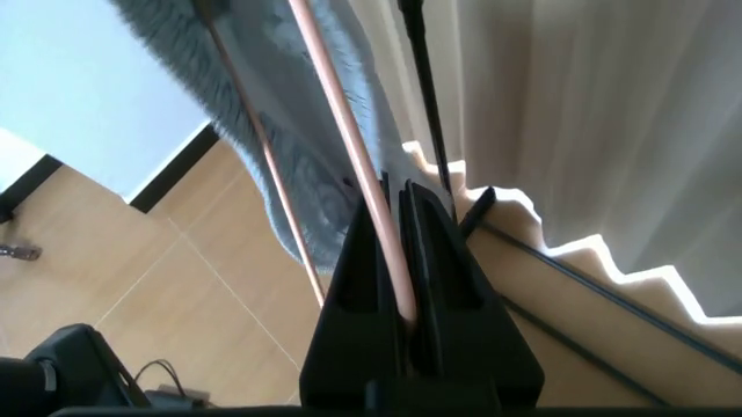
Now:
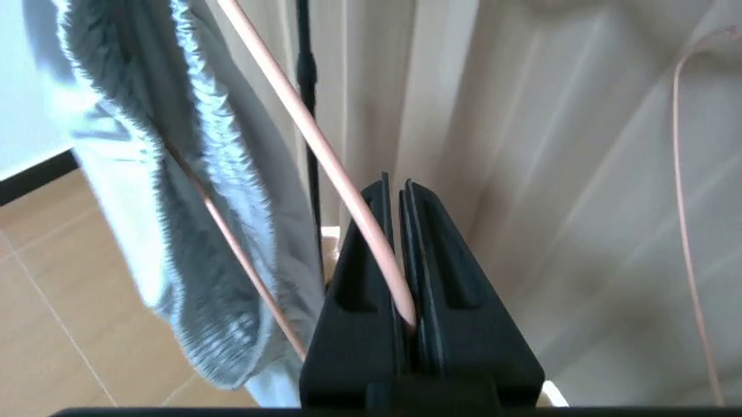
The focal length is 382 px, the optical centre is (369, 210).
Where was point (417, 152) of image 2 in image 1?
[560, 57]
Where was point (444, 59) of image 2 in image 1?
out of view
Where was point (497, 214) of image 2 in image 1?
[691, 116]
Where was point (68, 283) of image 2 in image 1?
[227, 254]
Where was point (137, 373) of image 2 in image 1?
[299, 326]
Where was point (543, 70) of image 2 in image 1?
out of view
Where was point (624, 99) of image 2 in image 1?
out of view
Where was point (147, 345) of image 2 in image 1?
[302, 302]
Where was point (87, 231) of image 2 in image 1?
[230, 207]
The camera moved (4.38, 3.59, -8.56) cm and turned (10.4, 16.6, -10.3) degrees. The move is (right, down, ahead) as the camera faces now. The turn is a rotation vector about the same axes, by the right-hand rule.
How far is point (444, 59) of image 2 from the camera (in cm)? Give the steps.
Match in image 1: out of view, so can't triangulate
Depth: about 61.6 cm
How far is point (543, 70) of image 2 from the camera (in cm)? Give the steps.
Match in image 1: out of view, so can't triangulate
Depth: about 54.3 cm
